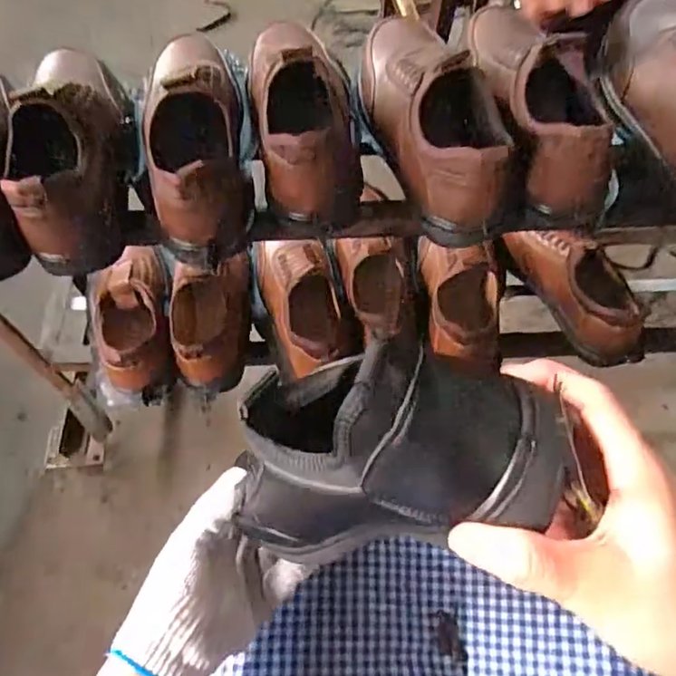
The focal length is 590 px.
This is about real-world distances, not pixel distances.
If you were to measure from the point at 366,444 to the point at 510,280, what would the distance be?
707 mm

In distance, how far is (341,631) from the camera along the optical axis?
18.27 inches

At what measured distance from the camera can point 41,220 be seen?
1.630 ft

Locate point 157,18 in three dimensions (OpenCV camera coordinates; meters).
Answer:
(-0.534, -0.943, 1.734)

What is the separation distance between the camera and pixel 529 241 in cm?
80.2

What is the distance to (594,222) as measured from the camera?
1.682ft

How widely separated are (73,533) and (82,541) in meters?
0.022

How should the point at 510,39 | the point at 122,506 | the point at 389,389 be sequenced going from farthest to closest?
the point at 122,506 > the point at 510,39 > the point at 389,389

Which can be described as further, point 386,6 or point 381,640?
point 386,6

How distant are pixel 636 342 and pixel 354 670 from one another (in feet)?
1.718

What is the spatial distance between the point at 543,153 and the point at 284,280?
0.368 meters

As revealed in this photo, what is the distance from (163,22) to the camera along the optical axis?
5.716ft

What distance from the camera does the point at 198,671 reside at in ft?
1.242

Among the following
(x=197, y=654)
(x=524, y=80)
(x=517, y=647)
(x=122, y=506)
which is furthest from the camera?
(x=122, y=506)

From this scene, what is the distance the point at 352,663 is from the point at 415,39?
0.585m

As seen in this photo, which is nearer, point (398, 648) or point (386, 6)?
point (398, 648)

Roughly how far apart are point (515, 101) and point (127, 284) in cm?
52.1

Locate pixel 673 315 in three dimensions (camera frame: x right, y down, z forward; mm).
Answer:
(672, -44, 1175)

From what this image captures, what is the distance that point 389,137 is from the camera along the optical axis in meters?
0.559

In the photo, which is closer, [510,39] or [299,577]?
[299,577]

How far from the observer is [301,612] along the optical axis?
18.43 inches

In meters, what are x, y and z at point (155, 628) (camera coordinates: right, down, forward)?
(-0.118, 0.187, 0.378)

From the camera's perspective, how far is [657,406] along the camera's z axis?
1074 mm
